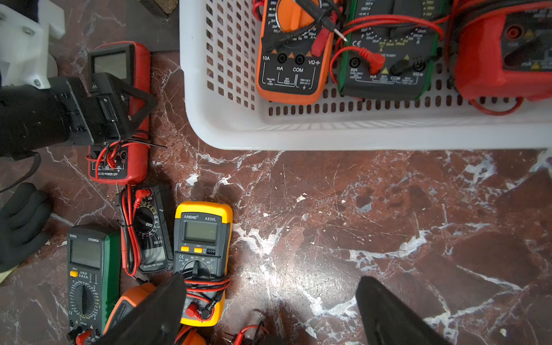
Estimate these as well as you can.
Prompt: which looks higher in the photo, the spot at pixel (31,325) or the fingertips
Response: the fingertips

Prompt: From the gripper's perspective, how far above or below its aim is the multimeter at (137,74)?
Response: 8.2 centimetres up

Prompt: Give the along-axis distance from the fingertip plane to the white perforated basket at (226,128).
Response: approx. 10.4 centimetres

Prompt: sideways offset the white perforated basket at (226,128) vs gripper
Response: 3.9 centimetres to the left

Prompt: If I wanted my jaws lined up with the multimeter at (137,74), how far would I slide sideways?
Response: 18.5 centimetres to the left

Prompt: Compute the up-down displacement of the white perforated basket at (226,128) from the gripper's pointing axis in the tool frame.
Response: 4.5 centimetres up

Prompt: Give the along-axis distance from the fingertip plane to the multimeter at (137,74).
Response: approx. 23.3 centimetres

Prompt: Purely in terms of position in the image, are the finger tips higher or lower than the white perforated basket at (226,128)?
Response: lower

